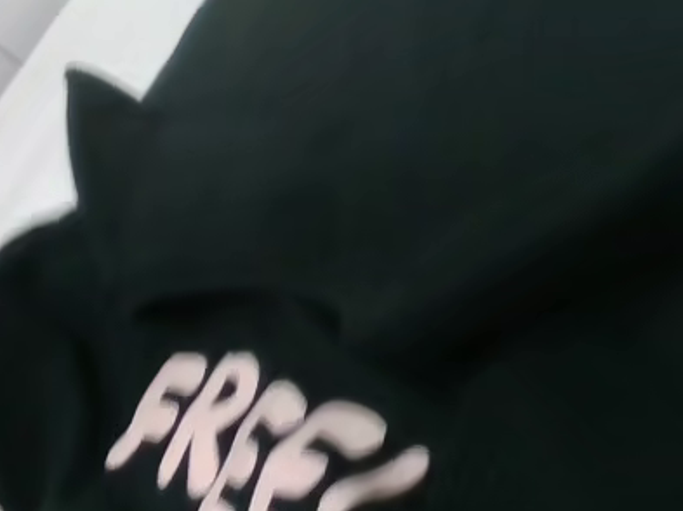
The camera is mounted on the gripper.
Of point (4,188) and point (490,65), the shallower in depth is point (490,65).
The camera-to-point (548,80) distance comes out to 344 millimeters.
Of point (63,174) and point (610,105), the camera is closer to point (610,105).
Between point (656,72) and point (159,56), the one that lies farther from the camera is point (159,56).
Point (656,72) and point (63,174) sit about 454 millimeters from each other.
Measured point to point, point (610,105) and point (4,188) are 528 millimeters apart.
